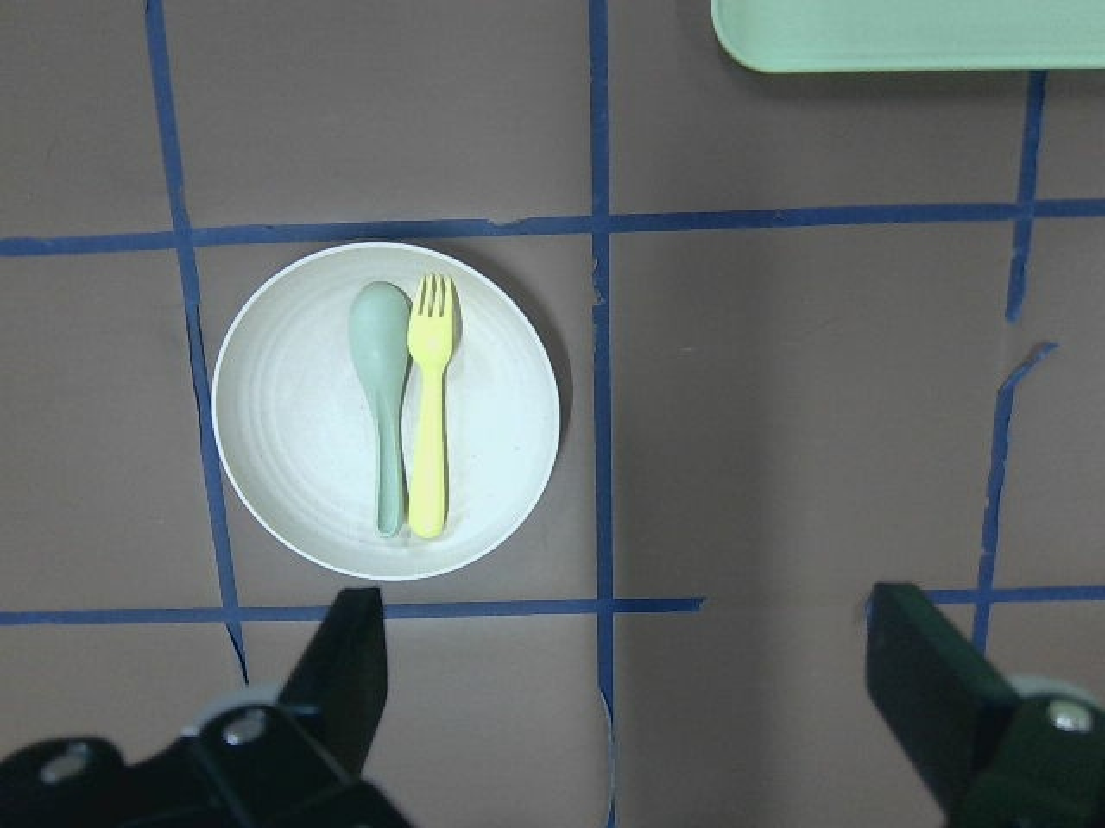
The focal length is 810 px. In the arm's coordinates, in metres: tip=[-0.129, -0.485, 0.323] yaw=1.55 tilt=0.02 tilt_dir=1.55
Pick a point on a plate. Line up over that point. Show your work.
Plate: at (289, 409)
Going straight down, the gripper lands at: (589, 363)
Offset right in the image ~ -0.181 m
Offset up in the image ~ -0.024 m
Image right, in the arm's axes = (cos(yaw), sin(yaw)) = (cos(1.55), sin(1.55)) = (0.021, 1.000)
Image up, in the arm's axes = (-sin(yaw), cos(yaw)) = (-1.000, 0.021)
Move = offset right * image right + offset up * image up = -0.181 * (0.021, 1.000) + (-0.024) * (-1.000, 0.021) = (0.020, -0.182) m
New position = tip + move = (-0.129, -0.485) + (0.020, -0.182) = (-0.109, -0.667) m
Length of the move = sqrt(0.020**2 + (-0.182)**2) = 0.183 m
Lined up to begin with (within 0.02 m)? 0.183 >= 0.02, so no
